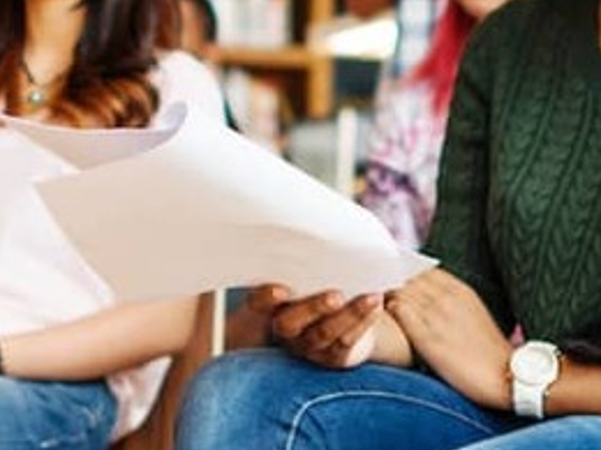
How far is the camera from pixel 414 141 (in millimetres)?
2754

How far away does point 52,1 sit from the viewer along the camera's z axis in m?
2.51

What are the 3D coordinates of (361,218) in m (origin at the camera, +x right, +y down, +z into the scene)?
(0.04, 0.00, 1.55)

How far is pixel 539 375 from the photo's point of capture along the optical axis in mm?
1780

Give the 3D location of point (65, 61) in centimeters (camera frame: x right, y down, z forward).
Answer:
(-26, -18, 251)

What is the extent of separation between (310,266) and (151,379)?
0.81m

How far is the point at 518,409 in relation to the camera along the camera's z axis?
1799 mm

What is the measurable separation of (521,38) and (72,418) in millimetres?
606

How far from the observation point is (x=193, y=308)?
231 centimetres

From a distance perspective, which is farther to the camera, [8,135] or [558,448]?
[8,135]

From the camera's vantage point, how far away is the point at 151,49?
8.11 ft

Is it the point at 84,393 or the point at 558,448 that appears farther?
the point at 84,393

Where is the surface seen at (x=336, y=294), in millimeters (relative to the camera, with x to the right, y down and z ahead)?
(28, 53, 1706)

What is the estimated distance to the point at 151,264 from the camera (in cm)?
165

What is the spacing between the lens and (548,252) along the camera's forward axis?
186 cm

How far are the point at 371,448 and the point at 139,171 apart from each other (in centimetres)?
35

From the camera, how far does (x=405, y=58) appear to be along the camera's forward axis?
3.28 m

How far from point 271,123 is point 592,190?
235 inches

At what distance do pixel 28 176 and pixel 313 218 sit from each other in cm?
92

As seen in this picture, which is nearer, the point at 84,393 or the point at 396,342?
the point at 396,342

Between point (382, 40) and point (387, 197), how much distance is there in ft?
3.47
